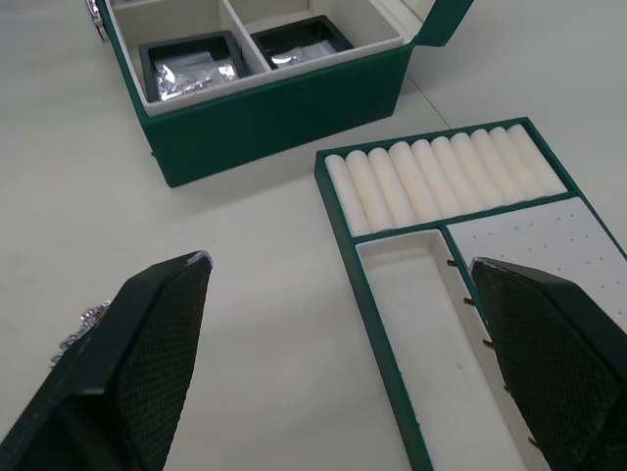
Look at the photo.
Guess how far the spot at pixel (552, 233) is from the lens.
(A) 0.217 m
(B) 0.146 m
=> A
The spot at pixel (348, 285): less than 0.13 m from camera?
(A) Yes
(B) No
=> B
Camera distance of the spot at pixel (5, 271)?
(A) 0.677 m
(B) 1.219 m
(C) 0.208 m
(D) 0.375 m
=> C
Given 0.1 m, is the spot at pixel (518, 254) nearer the camera than that?
(A) Yes
(B) No
=> B
The spot at pixel (380, 30) — depth?
(A) 0.110 m
(B) 0.251 m
(C) 0.166 m
(D) 0.379 m
=> B
Say which is more distant from the camera: the spot at pixel (604, 316) or the spot at pixel (241, 29).
(A) the spot at pixel (604, 316)
(B) the spot at pixel (241, 29)
=> B
What's the length of the vector from the spot at pixel (348, 285) to the spot at pixel (604, 316)?
(A) 0.287 m
(B) 0.154 m
=> B
